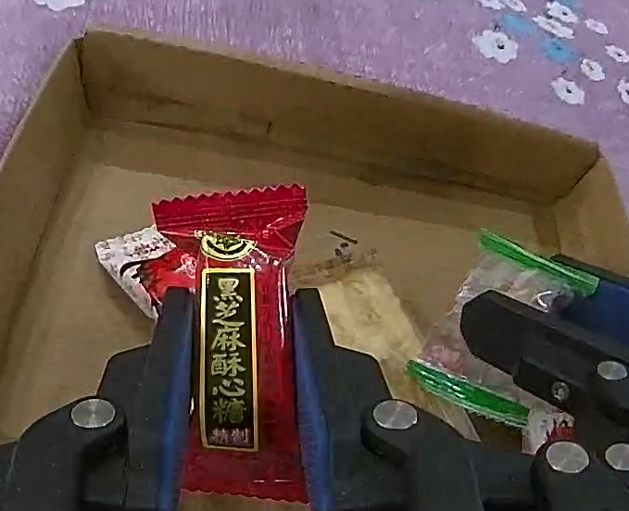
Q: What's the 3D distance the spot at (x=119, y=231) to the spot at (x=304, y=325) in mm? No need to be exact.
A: 91 mm.
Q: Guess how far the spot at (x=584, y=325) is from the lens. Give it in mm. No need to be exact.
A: 149 mm.
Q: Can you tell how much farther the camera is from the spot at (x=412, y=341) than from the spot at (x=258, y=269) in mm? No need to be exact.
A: 59 mm.
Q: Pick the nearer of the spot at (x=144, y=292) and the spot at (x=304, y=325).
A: The spot at (x=304, y=325).
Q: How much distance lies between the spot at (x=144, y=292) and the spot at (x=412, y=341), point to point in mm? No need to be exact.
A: 82 mm.
